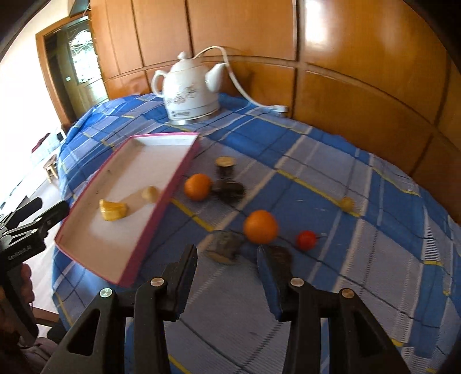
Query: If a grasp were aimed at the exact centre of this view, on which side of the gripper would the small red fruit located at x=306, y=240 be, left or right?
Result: right
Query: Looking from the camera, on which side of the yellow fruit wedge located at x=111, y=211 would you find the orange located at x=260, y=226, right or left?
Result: right
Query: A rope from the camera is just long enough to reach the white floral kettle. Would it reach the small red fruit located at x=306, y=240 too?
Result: yes
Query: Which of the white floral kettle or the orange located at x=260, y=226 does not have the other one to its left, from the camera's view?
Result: the white floral kettle
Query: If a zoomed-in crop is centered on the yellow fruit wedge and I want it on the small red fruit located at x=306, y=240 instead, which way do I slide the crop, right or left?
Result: right
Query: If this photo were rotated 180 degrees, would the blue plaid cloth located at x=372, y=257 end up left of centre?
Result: yes
